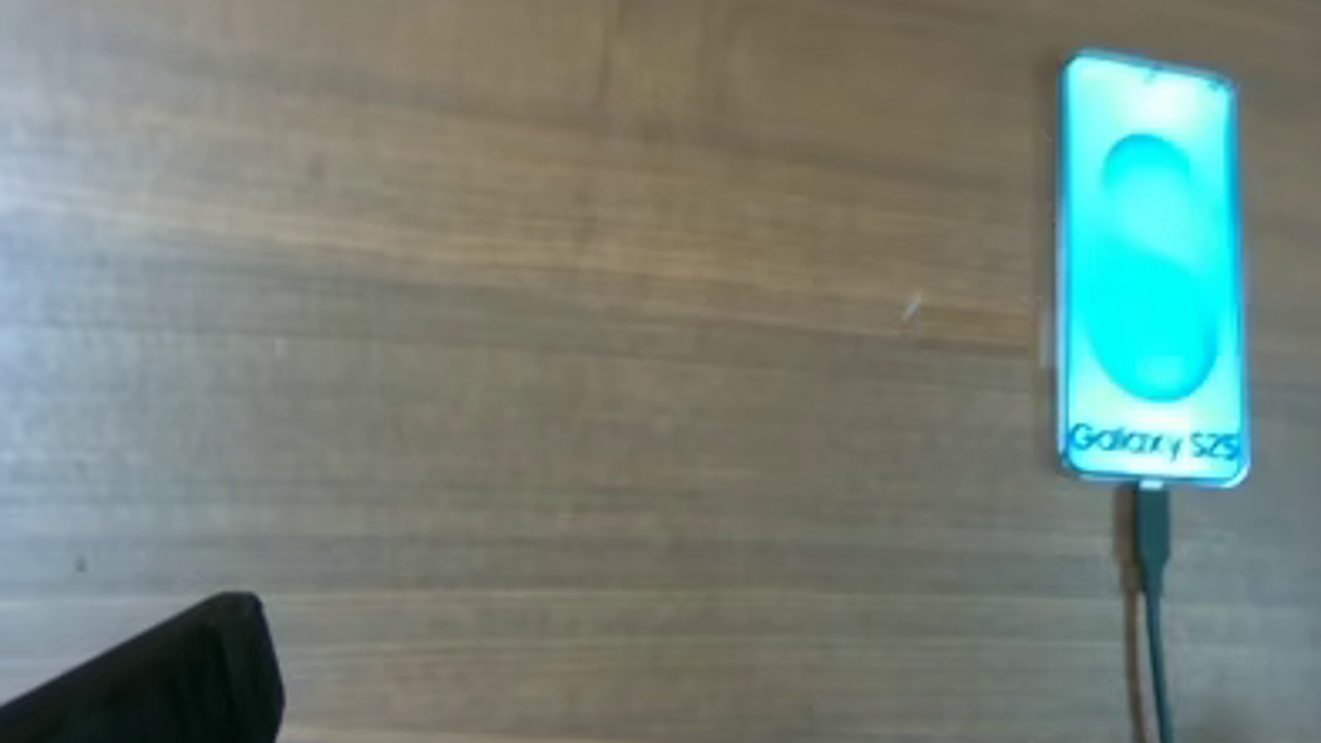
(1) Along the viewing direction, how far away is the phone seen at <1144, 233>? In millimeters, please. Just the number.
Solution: 377
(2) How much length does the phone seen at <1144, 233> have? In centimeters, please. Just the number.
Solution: 14.7
